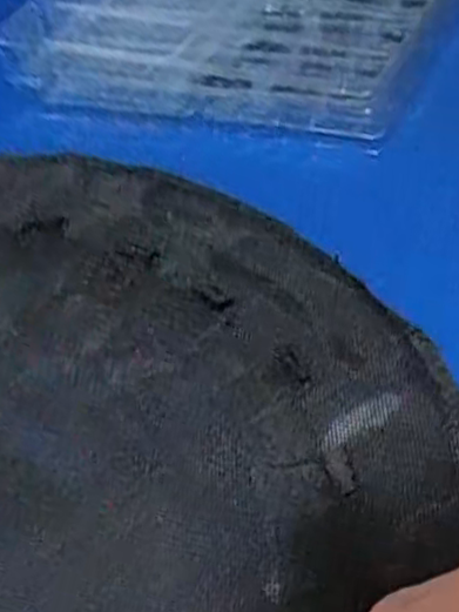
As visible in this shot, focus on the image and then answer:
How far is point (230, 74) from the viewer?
0.669 m

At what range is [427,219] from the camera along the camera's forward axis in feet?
2.227

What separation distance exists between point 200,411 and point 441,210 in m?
0.303

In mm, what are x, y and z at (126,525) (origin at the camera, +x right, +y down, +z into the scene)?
(-56, 118, 439)

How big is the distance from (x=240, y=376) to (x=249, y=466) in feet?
0.204

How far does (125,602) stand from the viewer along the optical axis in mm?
409

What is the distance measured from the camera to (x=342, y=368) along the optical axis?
1.489 ft

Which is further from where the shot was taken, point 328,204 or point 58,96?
point 58,96

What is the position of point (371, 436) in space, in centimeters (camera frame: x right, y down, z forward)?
(7.5, 6.8, 42.3)

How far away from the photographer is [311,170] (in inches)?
26.47

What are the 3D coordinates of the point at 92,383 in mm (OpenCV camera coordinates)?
(-85, 50, 530)

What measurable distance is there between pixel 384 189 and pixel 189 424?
0.288 metres

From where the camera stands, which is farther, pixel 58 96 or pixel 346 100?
pixel 58 96

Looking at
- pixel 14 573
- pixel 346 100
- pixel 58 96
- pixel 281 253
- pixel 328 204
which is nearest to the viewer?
pixel 14 573

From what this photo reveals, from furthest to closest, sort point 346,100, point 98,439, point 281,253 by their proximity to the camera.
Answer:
1. point 346,100
2. point 281,253
3. point 98,439

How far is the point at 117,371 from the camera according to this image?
0.527 meters

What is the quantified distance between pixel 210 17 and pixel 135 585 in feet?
1.642

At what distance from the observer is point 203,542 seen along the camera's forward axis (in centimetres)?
42.4

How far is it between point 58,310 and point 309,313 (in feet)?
0.625

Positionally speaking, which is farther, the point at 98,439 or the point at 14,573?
the point at 98,439

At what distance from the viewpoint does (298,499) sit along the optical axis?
1.377 ft

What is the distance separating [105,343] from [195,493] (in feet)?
0.477

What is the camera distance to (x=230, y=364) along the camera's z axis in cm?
49.4
